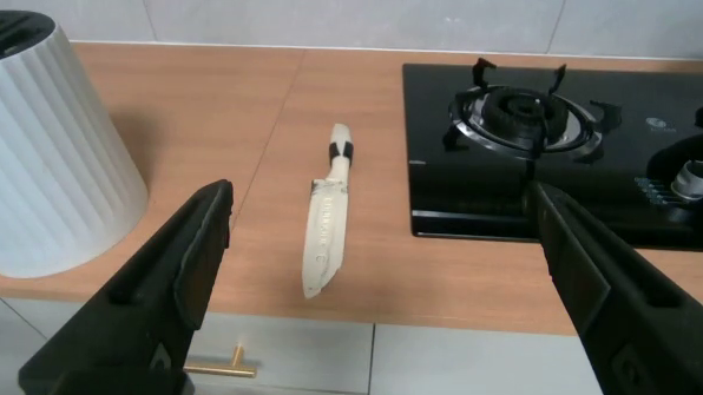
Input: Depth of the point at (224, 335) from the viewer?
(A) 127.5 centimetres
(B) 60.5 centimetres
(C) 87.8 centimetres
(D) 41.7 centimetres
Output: D
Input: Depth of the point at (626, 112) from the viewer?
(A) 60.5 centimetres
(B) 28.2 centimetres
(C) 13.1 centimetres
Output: A
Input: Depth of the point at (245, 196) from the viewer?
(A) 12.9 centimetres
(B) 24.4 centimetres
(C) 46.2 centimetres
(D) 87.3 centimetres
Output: C
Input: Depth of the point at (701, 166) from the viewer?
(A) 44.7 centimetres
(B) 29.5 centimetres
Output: A
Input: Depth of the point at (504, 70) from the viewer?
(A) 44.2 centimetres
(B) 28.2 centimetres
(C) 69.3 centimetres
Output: C
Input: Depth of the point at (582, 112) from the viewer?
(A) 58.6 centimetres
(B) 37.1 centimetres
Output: A
